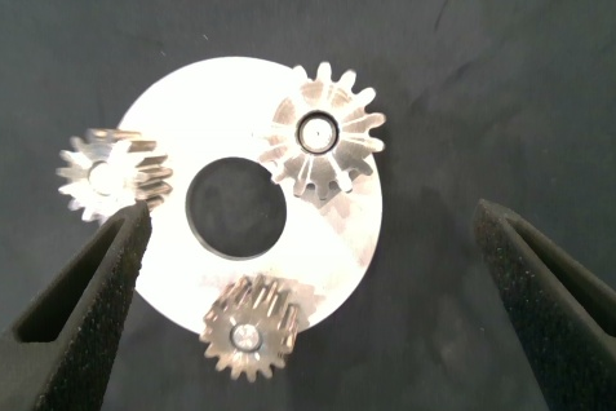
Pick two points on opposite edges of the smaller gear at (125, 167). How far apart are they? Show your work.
Physical span ≈ 4.6 cm
Opposite edges: (65, 183), (165, 157)
Apparent span = sqrt((165 - 65)^2 + (183 - 157)^2) = 103 px
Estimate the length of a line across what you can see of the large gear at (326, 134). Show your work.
Physical span ≈ 5.0 cm
Opposite edges: (300, 196), (354, 72)
Apparent span = sqrt((354 - 300)^2 + (196 - 72)^2) = 135 px
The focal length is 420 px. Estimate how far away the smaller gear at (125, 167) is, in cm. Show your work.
Distance from the camera = focal length * physical span / apparent span = 420 * 4.6 / 103 = 18.8 cm
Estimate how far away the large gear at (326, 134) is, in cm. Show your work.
Distance from the camera = focal length * physical span / apparent span = 420 * 5.0 / 135 = 15.6 cm
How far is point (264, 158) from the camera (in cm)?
16.7
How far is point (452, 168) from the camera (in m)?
0.19
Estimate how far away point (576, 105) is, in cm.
17.8
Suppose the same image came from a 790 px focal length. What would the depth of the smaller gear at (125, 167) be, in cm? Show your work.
Distance from the camera = focal length * physical span / apparent span = 790 * 4.6 / 103 = 35.3 cm
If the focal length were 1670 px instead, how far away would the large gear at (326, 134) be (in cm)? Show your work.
Distance from the camera = focal length * physical span / apparent span = 1670 * 5.0 / 135 = 61.9 cm
